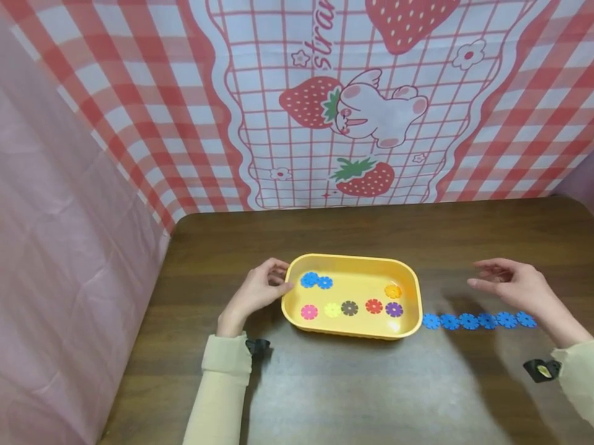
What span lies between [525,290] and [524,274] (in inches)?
1.34

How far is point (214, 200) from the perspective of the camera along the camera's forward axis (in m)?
0.751

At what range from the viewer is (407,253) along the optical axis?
66.8 centimetres

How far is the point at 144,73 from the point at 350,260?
1.713 ft

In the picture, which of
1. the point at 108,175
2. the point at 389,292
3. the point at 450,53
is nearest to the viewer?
the point at 450,53

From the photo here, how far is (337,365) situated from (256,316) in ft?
0.583

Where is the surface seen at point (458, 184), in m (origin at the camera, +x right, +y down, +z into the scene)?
(0.380, -0.098, 0.709)

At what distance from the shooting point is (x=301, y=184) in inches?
27.27

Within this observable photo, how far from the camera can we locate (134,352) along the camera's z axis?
0.553 meters

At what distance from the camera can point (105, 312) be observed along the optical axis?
495mm

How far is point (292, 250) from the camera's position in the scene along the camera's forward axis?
685mm

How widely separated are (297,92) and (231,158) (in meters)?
0.212

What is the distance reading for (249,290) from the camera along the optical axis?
0.508 metres

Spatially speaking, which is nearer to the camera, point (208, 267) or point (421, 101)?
point (421, 101)

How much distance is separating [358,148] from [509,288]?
1.180 ft

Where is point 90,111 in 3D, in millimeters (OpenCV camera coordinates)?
(-319, -191, 461)

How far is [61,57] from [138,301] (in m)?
0.458

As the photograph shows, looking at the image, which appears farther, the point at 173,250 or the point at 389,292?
the point at 173,250

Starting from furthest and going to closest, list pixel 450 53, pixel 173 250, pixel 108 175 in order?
1. pixel 173 250
2. pixel 108 175
3. pixel 450 53

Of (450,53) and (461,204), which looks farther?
(461,204)

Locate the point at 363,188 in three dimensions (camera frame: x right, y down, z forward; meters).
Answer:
(0.157, -0.088, 0.703)

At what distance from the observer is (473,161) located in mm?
649

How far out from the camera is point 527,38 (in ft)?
1.419
